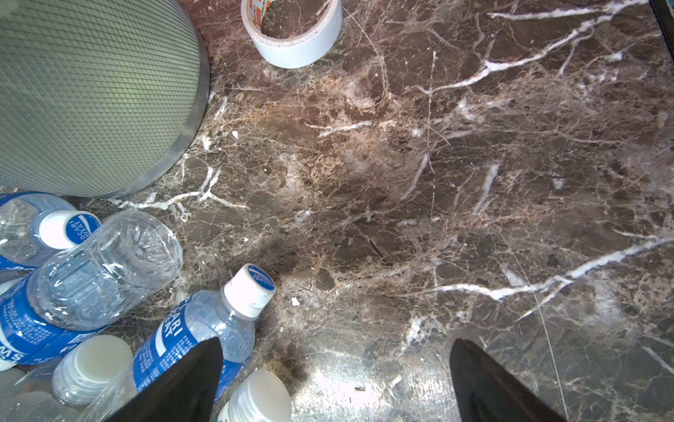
Input: Roughly how far is the white tape roll located at 291,53 from the white-labelled bottle located at 260,402 in the actual scene? Answer in centimetres. A rough figure will do.
Output: 26 cm
Input: Teleop here, how wide is the white cap located at 249,291 so I can set the jaws? Answer in centimetres. A rough figure will do.
Output: 3 cm
Input: What distance is the white-labelled bottle located at 260,402 from the camera at? Answer in centimetres. A rough figure will do.
Output: 15 cm
Input: Identify the one closer to the camera: the blue-labelled bottle located at 94,280 or the white tape roll located at 291,53.
Output: the blue-labelled bottle
